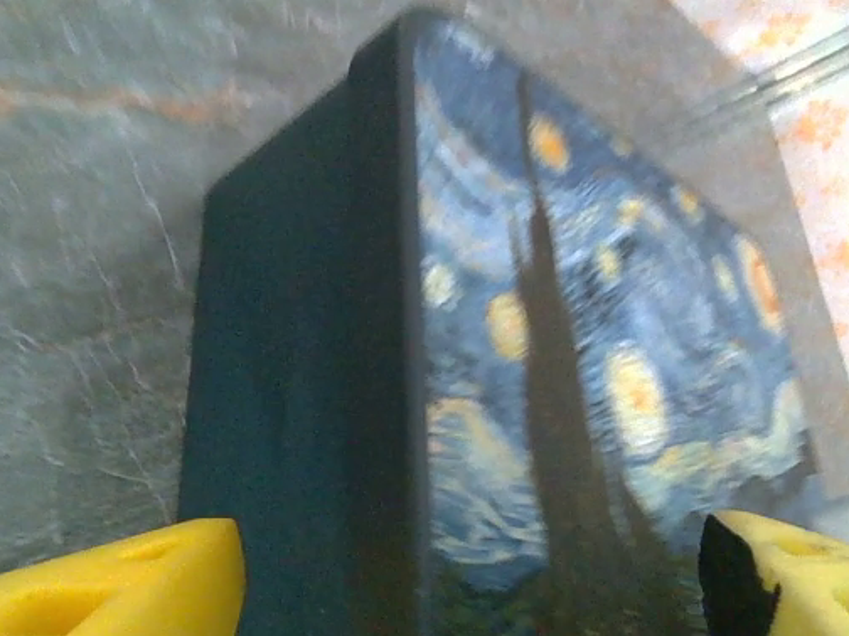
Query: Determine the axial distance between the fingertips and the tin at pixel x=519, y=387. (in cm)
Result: It's 2.1 cm.
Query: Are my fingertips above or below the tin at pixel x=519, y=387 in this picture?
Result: The fingertips appear below the tin at pixel x=519, y=387 in the picture.
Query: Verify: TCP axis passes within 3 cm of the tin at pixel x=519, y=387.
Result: Yes
